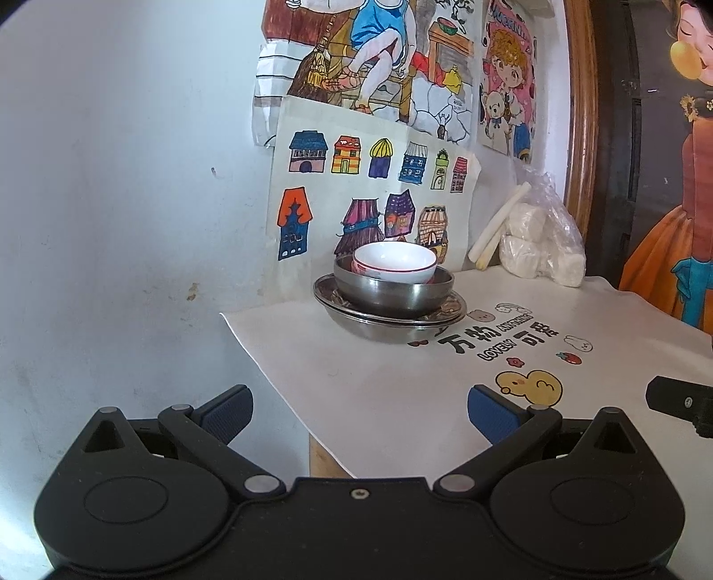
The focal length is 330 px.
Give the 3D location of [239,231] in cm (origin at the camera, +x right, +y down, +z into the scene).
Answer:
(-12.3, -7.1, 32.9)

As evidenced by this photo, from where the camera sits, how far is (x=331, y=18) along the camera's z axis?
28.8 cm

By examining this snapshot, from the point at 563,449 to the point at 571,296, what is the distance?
551 mm

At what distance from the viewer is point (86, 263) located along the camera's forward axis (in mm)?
236

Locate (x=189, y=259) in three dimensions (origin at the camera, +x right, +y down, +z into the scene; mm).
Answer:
(-168, -40, 304)

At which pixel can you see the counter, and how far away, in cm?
(401, 393), 24.6 cm

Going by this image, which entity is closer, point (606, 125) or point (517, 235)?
point (517, 235)

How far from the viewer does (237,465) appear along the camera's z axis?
0.206 ft

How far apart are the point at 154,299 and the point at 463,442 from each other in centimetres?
30.2

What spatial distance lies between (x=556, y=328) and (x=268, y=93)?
1.467 feet

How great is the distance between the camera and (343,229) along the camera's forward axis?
0.410 metres

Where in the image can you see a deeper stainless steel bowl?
[393, 292]

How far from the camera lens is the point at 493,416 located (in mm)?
111

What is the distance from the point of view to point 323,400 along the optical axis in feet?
0.758

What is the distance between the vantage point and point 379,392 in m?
0.245

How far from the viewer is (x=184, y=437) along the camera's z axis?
0.234 feet

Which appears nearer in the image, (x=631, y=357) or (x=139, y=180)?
(x=139, y=180)

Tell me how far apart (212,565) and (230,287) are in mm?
331

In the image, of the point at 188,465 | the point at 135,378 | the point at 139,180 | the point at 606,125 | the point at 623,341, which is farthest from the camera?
the point at 606,125
